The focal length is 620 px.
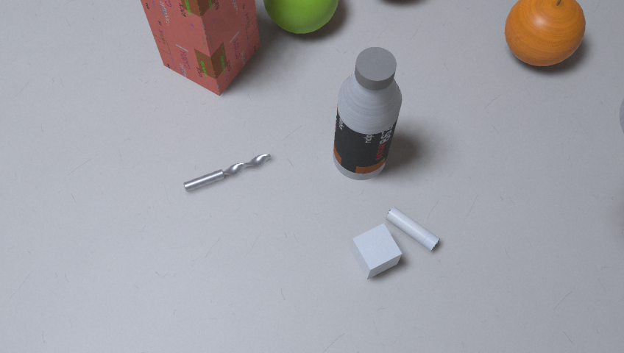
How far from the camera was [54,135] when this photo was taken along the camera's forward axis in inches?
23.71

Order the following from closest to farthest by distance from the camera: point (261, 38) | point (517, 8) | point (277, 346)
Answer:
point (277, 346), point (517, 8), point (261, 38)

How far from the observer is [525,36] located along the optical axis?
59.6cm

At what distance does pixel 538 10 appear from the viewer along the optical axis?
0.59m

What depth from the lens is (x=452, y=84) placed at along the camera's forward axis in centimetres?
63.1

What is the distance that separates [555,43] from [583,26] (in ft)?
0.12

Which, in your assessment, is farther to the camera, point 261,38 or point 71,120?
point 261,38

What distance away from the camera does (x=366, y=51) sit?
0.46 m

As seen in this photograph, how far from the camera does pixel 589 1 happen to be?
67.7cm

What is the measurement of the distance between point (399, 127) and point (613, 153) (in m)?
0.21

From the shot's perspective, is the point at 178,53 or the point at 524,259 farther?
the point at 178,53

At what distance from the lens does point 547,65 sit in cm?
62.3

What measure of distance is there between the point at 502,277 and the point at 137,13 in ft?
1.50

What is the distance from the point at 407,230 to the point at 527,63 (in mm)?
222

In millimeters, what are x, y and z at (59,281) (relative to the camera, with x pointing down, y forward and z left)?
(92, 543, 221)

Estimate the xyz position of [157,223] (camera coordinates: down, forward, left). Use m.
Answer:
(0.043, 0.566, 0.141)

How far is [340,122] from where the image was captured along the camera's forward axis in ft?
1.69

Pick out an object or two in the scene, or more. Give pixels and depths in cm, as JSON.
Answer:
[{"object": "bottle", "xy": [366, 115], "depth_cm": 48.2}, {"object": "block", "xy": [375, 251], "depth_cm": 52.5}, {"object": "battery", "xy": [412, 228], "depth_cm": 55.2}]
